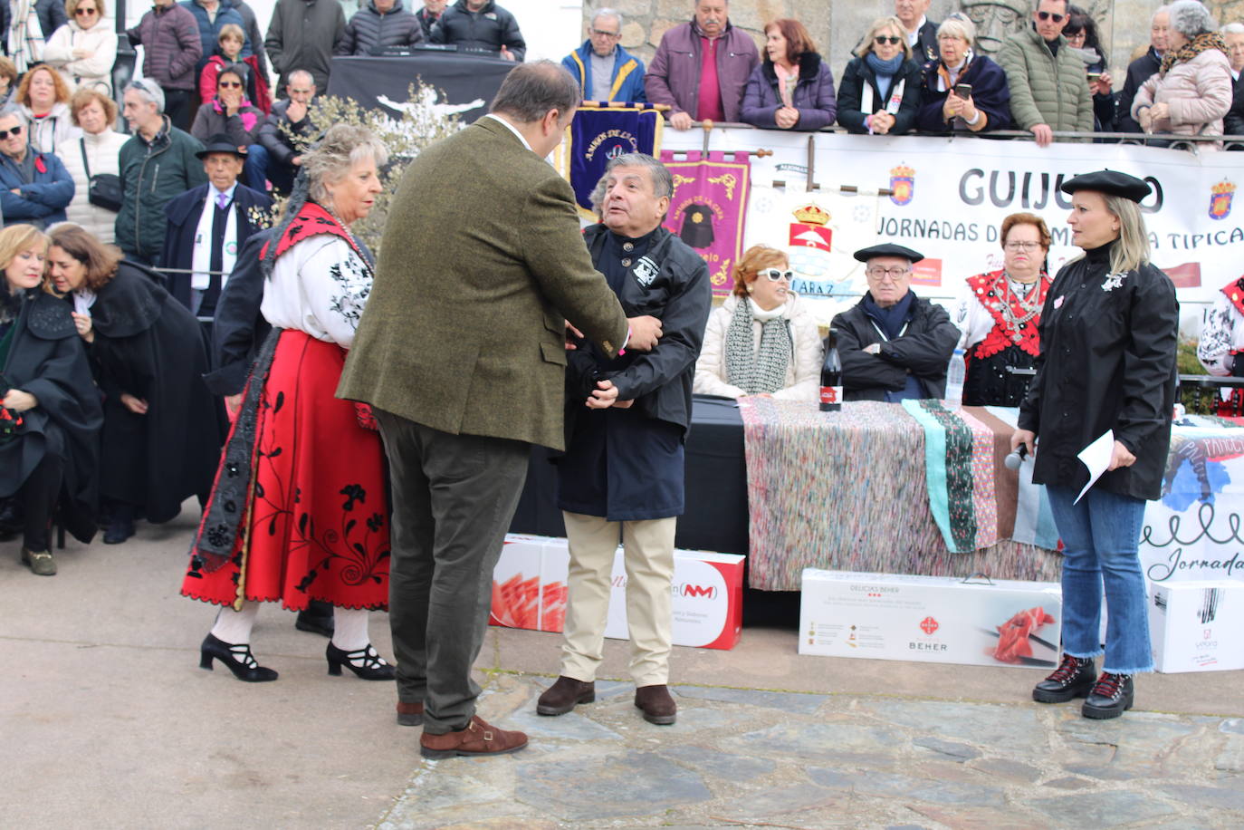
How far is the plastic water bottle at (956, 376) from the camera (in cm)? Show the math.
Opposite edges: (959, 348), (952, 404)
Physical size ≈ 28.8 cm
Size in pixels = sqrt((959 - 952)^2 + (404 - 348)^2) = 56 px
Focal length ≈ 1270 px
Depth = focal length * physical size / size in pixels = 1270 * 28.8 / 56 = 653.1 cm
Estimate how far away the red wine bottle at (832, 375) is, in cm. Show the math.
Opposite edges: (833, 330), (830, 411)
Physical size ≈ 36.8 cm
Size in pixels = sqrt((833 - 830)^2 + (411 - 330)^2) = 81 px
Depth = focal length * physical size / size in pixels = 1270 * 36.8 / 81 = 577.0 cm
